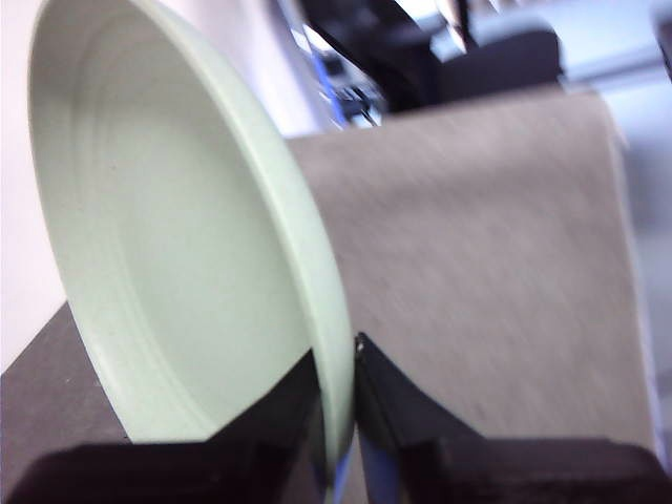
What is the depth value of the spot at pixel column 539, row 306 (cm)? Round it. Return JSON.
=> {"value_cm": 47}
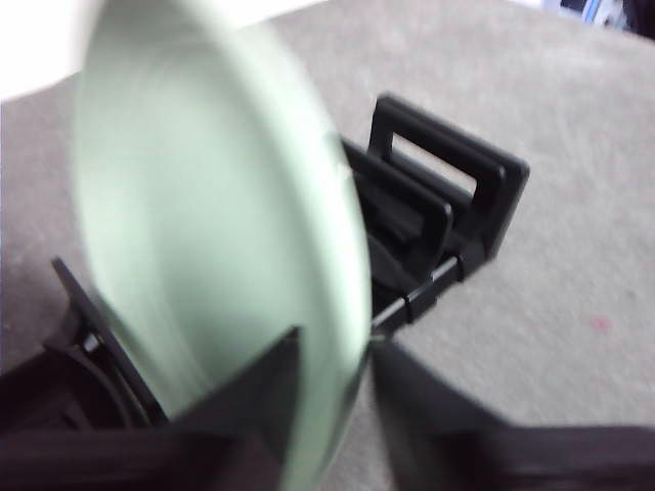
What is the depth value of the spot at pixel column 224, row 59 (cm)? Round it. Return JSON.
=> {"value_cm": 13}
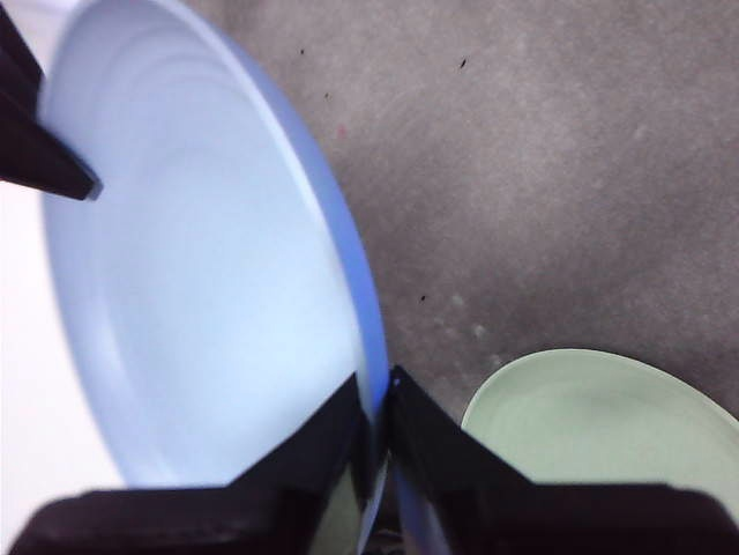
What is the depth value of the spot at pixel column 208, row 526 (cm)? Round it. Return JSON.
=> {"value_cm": 5}
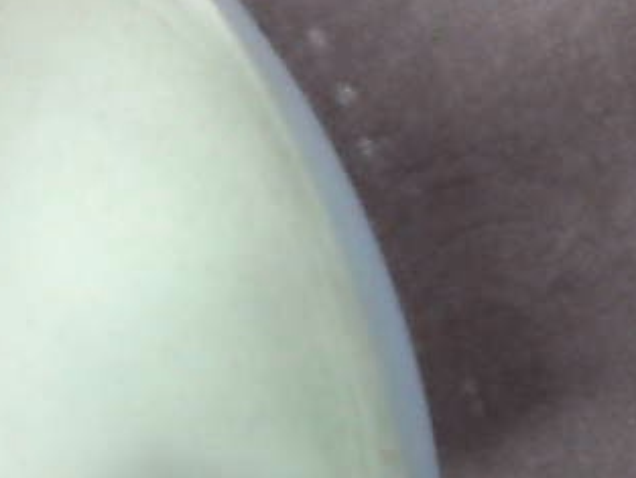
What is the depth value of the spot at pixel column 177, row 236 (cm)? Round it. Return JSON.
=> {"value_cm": 17}
